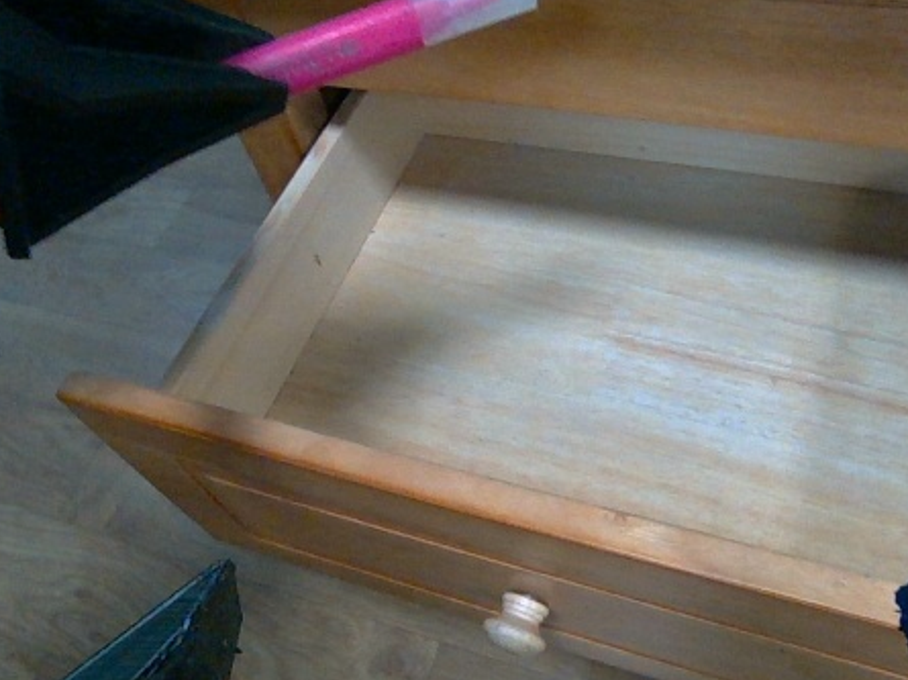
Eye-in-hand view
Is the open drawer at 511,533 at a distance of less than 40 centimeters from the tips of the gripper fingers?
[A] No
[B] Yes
[B]
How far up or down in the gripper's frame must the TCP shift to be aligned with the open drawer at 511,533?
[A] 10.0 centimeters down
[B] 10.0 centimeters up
[A]
